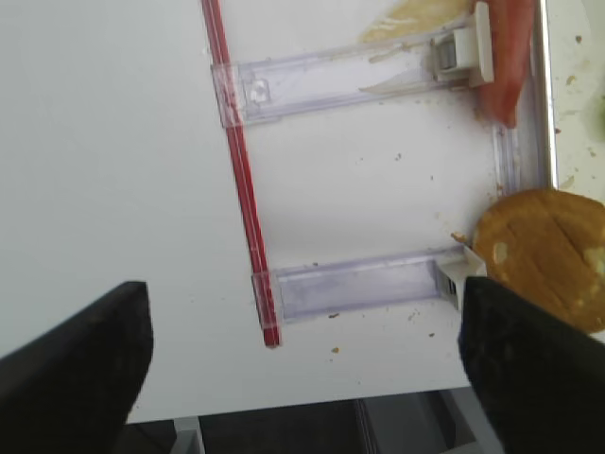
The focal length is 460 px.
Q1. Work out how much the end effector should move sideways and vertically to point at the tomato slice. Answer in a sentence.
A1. The offset is 102 mm right and 72 mm up.

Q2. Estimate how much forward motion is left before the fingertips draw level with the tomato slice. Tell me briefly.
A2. Estimated 142 mm.

